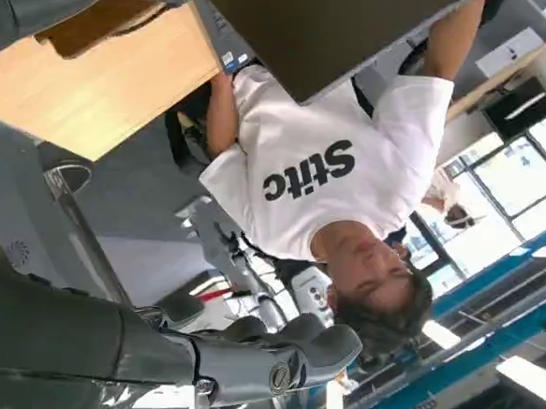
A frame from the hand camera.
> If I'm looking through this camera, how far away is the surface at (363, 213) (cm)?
Approx. 84.0 cm
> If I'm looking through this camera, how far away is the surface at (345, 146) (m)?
Approx. 0.854 m
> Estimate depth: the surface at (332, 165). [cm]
Approx. 85.7 cm
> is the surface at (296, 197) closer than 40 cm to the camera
No
